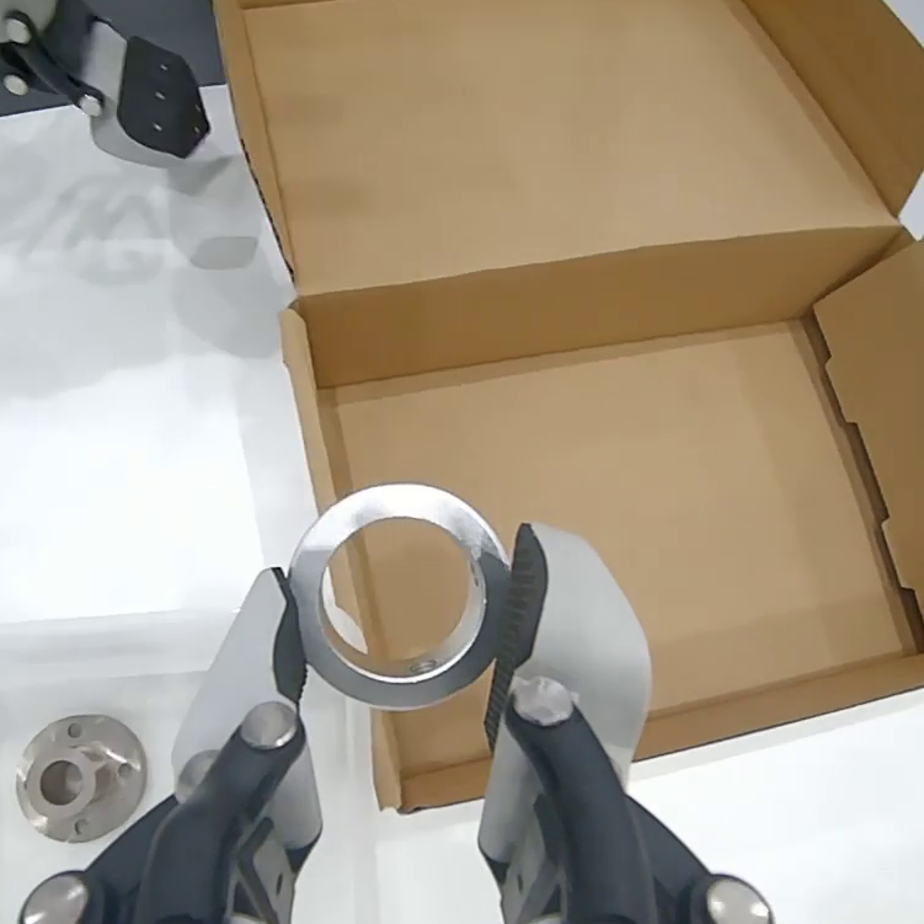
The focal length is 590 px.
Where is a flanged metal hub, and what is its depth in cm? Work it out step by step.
Position in the image: (81, 779)
Edges: (15, 778), (144, 778)
Size in the image = 144 - 15 = 129 px
Real size ≈ 5.5 cm
Distance from the camera = focal length * real size / size in the image = 590 * 5.5 / 129 = 25.2 cm
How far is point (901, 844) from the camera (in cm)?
28.3
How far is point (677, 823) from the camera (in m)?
0.280
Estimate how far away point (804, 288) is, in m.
0.317
